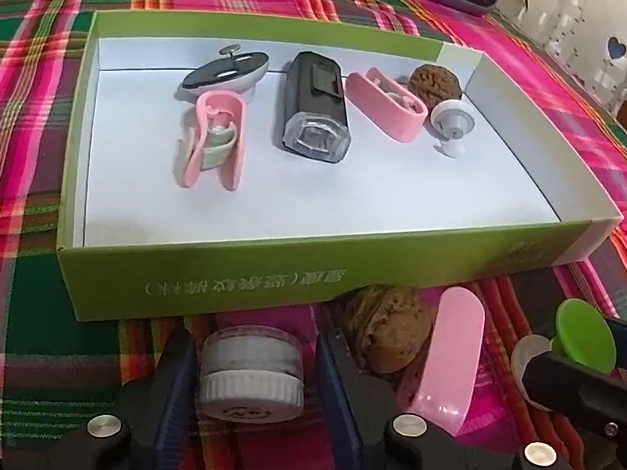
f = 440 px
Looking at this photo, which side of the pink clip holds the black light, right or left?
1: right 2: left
2: left
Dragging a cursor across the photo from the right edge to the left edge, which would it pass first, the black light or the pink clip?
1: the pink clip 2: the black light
1: the pink clip
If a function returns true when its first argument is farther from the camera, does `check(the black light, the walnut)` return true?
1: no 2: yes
2: yes
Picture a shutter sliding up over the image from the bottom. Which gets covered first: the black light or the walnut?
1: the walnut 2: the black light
1: the walnut
